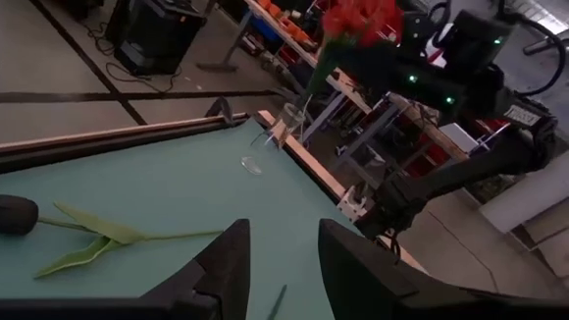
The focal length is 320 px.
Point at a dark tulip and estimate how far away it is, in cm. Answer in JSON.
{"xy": [5, 214], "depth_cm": 27.4}
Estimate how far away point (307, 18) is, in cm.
323.4
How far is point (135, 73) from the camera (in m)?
2.326
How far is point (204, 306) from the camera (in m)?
0.053
